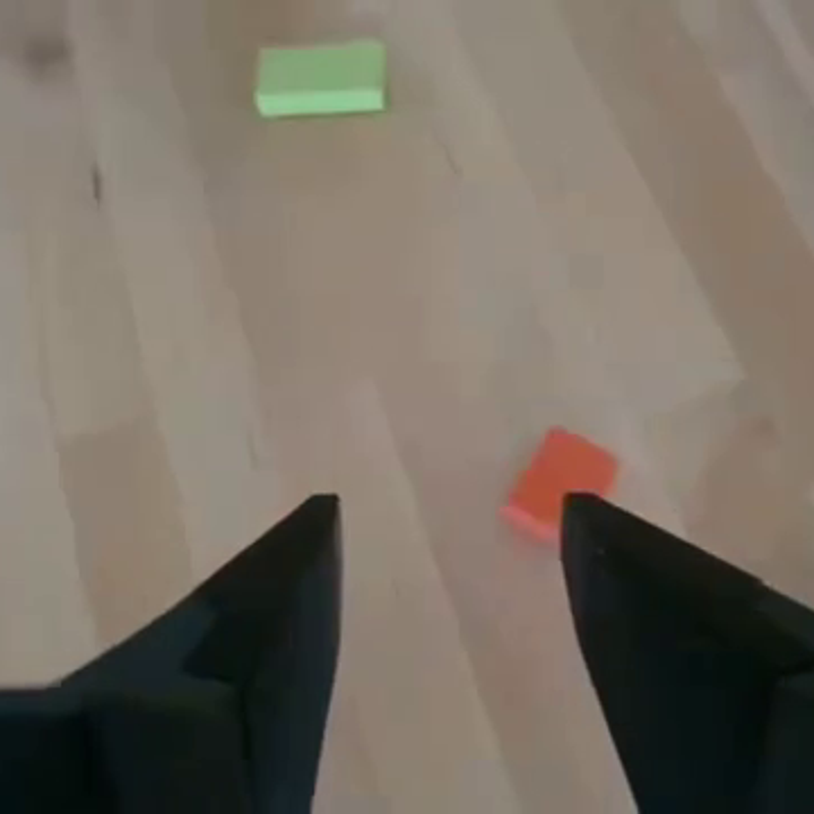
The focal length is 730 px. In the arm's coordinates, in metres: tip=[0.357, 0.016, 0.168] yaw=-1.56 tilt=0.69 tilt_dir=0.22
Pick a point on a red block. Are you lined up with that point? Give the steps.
Red block: pixel (575, 466)
Spot straight below the gripper: (497, 597)
Offset right in the image: about 0.033 m
Offset up in the image: about 0.049 m
Image right, in the arm's axes = (cos(yaw), sin(yaw)) = (cos(-1.56), sin(-1.56)) = (0.011, -1.000)
Image up, in the arm's axes = (-sin(yaw), cos(yaw)) = (1.000, 0.011)
Move = offset right * image right + offset up * image up = 0.033 * (0.011, -1.000) + 0.049 * (1.000, 0.011) = (0.049, -0.032) m
Target = tip + move = (0.357, 0.016) + (0.049, -0.032) = (0.406, -0.016) m
Distance to move = sqrt(0.049^2 + (-0.032)^2) = 0.059 m
Lined up (within 0.02 m)? 0.059 >= 0.02, so no
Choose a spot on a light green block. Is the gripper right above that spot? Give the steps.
Light green block: pixel (324, 80)
Spot straight below the gripper: (497, 597)
Offset right in the image: about -0.068 m
Offset up in the image: about 0.235 m
Image right, in the arm's axes = (cos(yaw), sin(yaw)) = (cos(-1.56), sin(-1.56)) = (0.011, -1.000)
Image up, in the arm's axes = (-sin(yaw), cos(yaw)) = (1.000, 0.011)
Move = offset right * image right + offset up * image up = -0.068 * (0.011, -1.000) + 0.235 * (1.000, 0.011) = (0.234, 0.071) m
Target = tip + move = (0.357, 0.016) + (0.234, 0.071) = (0.591, 0.087) m
Distance to move = sqrt(0.234^2 + 0.071^2) = 0.245 m
Lined up (within 0.02 m)? 0.245 >= 0.02, so no
